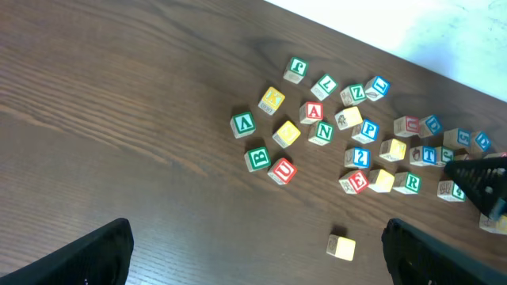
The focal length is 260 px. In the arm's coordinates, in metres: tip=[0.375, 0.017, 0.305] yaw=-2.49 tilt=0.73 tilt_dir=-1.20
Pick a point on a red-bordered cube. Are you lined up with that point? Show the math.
Red-bordered cube: at (312, 109)
Going straight down, the gripper lands at: (205, 212)
Gap right in the image ≈ 0.166 m
Gap up in the image ≈ 0.169 m
Image right, in the arm's axes = (cos(yaw), sin(yaw)) = (cos(-2.49), sin(-2.49)) = (-0.795, -0.606)
Image up, in the arm's axes = (-sin(yaw), cos(yaw)) = (0.606, -0.795)
Move = gap right × image right + gap up × image up = 0.166 × (-0.795, -0.606) + 0.169 × (0.606, -0.795) = (-0.030, -0.235) m
Goal = tip + move = (0.375, 0.017) + (-0.030, -0.235) = (0.345, -0.218) m
Distance to move = √((-0.030)² + (-0.235)²) = 0.237 m
Lined up (within 0.02 m)? 0.237 ≥ 0.02, so no
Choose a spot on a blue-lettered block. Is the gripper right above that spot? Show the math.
Blue-lettered block: at (365, 131)
Going straight down, the gripper lands at: (205, 212)
Gap right in the image ≈ 0.264 m
Gap up in the image ≈ 0.137 m
Image right, in the arm's axes = (cos(yaw), sin(yaw)) = (cos(-2.49), sin(-2.49)) = (-0.795, -0.606)
Image up, in the arm's axes = (-sin(yaw), cos(yaw)) = (0.606, -0.795)
Move = gap right × image right + gap up × image up = 0.264 × (-0.795, -0.606) + 0.137 × (0.606, -0.795) = (-0.127, -0.269) m
Goal = tip + move = (0.375, 0.017) + (-0.127, -0.269) = (0.248, -0.252) m
Distance to move = √((-0.127)² + (-0.269)²) = 0.297 m
Lined up (within 0.02 m)? 0.297 ≥ 0.02, so no
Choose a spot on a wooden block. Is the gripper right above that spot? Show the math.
Wooden block: at (347, 118)
Going straight down, the gripper lands at: (205, 212)
Gap right in the image ≈ 0.231 m
Gap up in the image ≈ 0.158 m
Image right, in the arm's axes = (cos(yaw), sin(yaw)) = (cos(-2.49), sin(-2.49)) = (-0.795, -0.606)
Image up, in the arm's axes = (-sin(yaw), cos(yaw)) = (0.606, -0.795)
Move = gap right × image right + gap up × image up = 0.231 × (-0.795, -0.606) + 0.158 × (0.606, -0.795) = (-0.088, -0.266) m
Goal = tip + move = (0.375, 0.017) + (-0.088, -0.266) = (0.287, -0.249) m
Distance to move = √((-0.088)² + (-0.266)²) = 0.280 m
Lined up (within 0.02 m)? 0.280 ≥ 0.02, so no
